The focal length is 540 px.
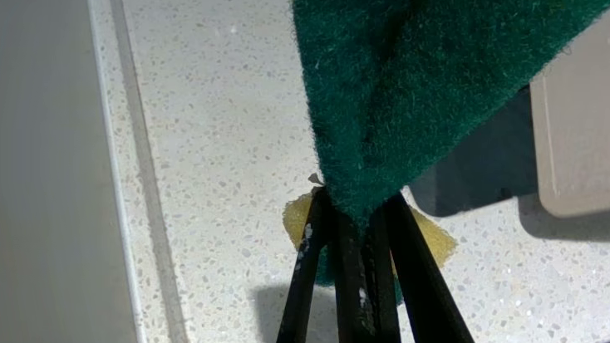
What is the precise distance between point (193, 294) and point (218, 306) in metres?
0.017

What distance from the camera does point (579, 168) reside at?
296 millimetres

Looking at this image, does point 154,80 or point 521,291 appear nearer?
point 521,291

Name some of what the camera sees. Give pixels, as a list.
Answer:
- green-and-yellow scrubbing sponge (424, 31)

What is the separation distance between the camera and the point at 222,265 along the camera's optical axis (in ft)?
1.047

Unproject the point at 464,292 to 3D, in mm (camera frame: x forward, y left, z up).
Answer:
(302, -91, -69)

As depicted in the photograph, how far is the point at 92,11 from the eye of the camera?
0.381m

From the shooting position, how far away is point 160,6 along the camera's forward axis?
0.452m

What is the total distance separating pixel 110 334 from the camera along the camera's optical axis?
21.5 centimetres

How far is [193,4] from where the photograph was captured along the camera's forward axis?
452mm

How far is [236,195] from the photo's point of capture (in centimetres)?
34.6

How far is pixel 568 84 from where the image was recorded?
1.035ft

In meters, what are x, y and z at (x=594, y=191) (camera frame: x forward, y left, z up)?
(0.288, -0.155, -0.011)

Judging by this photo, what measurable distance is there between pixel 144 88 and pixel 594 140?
29.7 centimetres

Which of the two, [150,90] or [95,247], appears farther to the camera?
[150,90]

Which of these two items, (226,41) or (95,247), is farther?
(226,41)

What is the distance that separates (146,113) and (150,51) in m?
0.063

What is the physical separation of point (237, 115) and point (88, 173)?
14.1cm
